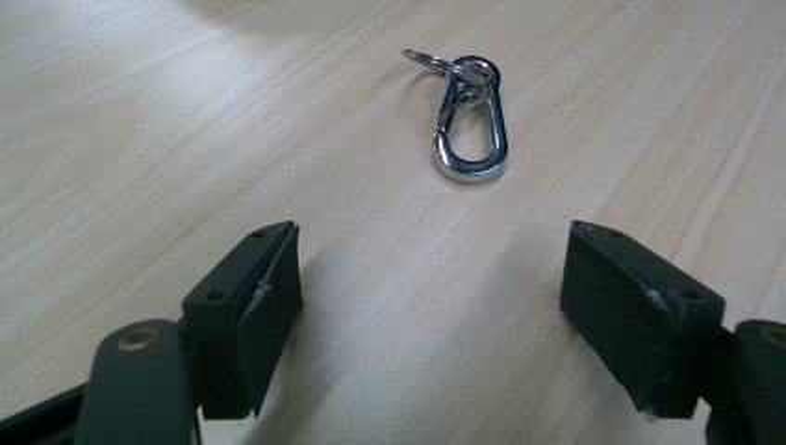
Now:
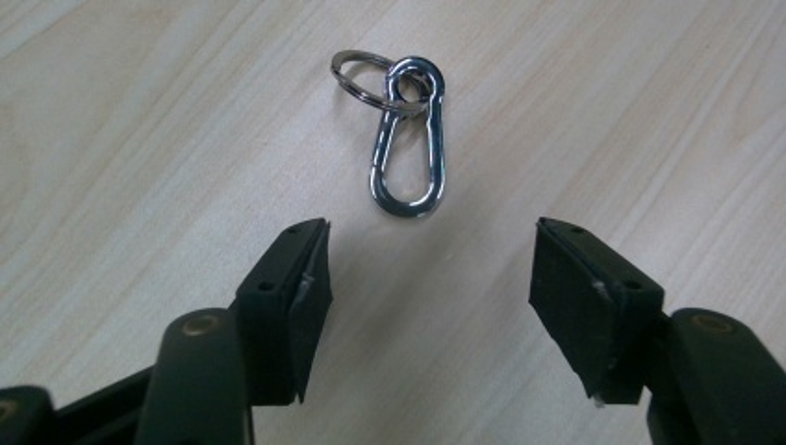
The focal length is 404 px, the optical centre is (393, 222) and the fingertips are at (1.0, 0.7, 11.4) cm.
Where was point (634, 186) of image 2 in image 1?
[709, 166]
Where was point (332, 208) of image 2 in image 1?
[396, 173]
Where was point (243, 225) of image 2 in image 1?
[295, 193]
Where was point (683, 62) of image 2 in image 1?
[724, 74]
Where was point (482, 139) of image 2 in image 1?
[540, 126]
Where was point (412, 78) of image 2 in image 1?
[472, 76]
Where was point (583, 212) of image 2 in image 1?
[656, 187]
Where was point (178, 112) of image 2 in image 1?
[264, 102]
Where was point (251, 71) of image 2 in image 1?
[331, 77]
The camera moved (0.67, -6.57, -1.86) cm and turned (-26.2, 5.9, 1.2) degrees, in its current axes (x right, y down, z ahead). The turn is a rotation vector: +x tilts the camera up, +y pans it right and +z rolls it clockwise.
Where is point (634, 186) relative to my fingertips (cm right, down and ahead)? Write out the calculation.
Match in image 1: (709, 166)
Lens distortion: small
Corrected for the turn = (709, 166) rotated by (26.2, -5.9, -1.2) degrees = (694, -45)
Disparity in y = -45 − 186 = -231 px
Pixels from centre = -45 − 222 = -267 px
Depth = (focal length × move down − pixels from centre × move ahead) / disparity = (404 × (-6.57) − (-267) × (-1.86)) / (-231) = (-2654.28 − 496.62) / (-231) = -3150.9 / (-231) = 13.6 cm
Right of the camera = (x − centre x) × depth / focal length = (634 − 393) × 13.6 / 404 = 8.1 cm
Down from the camera = (y − centre y) × depth / focal length = (186 − 222) × 13.6 / 404 = -1.2 cm
Offset = (right, down, depth) − fingertips = (8.1, -1.2, 13.6) − (1.0, 0.7, 11.4) = (7.1, -1.9, 2.2) cm
Between the fingers? no
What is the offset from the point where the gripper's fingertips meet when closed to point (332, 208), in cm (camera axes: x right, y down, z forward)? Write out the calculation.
Match in image 1: (396, 173)
Lens distortion: small
Corrected for the turn = (396, 173) rotated by (26.2, -5.9, -1.2) degrees = (347, -42)
Disparity in y = -42 − 208 = -250 px
Pixels from centre = -42 − 222 = -264 px
Depth = (focal length × move down − pixels from centre × move ahead) / disparity = (404 × (-6.57) − (-264) × (-1.86)) / (-250) = (-2654.28 − 491.04) / (-250) = -3145.32 / (-250) = 12.6 cm
Right of the camera = (x − centre x) × depth / focal length = (332 − 393) × 12.6 / 404 = -1.9 cm
Down from the camera = (y − centre y) × depth / focal length = (208 − 222) × 12.6 / 404 = -0.4 cm
Offset = (right, down, depth) − fingertips = (-1.9, -0.4, 12.6) − (1.0, 0.7, 11.4) = (-2.9, -1.1, 1.2) cm
Between the fingers? no
